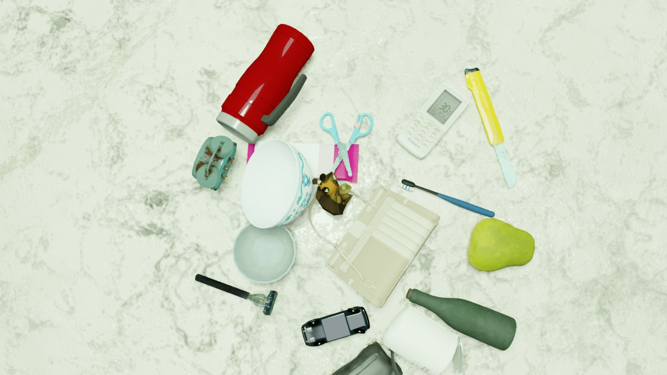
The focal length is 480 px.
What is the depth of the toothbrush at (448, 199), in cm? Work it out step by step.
Edge pixels: (401, 182), (494, 214)
Actual span across the line of sight ≈ 16.9 cm
Span in the image = sqrt((494 - 401)^2 + (214 - 182)^2) = 98 px
Depth = focal length * actual span / span in the image = 480 * 16.9 / 98 = 82.8 cm
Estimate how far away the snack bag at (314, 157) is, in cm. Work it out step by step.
Edge pixels: (247, 159), (358, 161)
Actual span across the line of sight ≈ 19.6 cm
Span in the image = sqrt((358 - 247)^2 + (161 - 159)^2) = 111 px
Depth = focal length * actual span / span in the image = 480 * 19.6 / 111 = 84.8 cm
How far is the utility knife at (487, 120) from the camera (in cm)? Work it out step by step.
Edge pixels: (469, 69), (514, 185)
Actual span across the line of sight ≈ 21.5 cm
Span in the image = sqrt((514 - 469)^2 + (185 - 69)^2) = 124 px
Depth = focal length * actual span / span in the image = 480 * 21.5 / 124 = 83.2 cm
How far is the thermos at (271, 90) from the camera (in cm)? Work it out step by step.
Edge pixels: (304, 35), (233, 134)
Actual span across the line of sight ≈ 20.9 cm
Span in the image = sqrt((304 - 233)^2 + (134 - 35)^2) = 122 px
Depth = focal length * actual span / span in the image = 480 * 20.9 / 122 = 82.2 cm
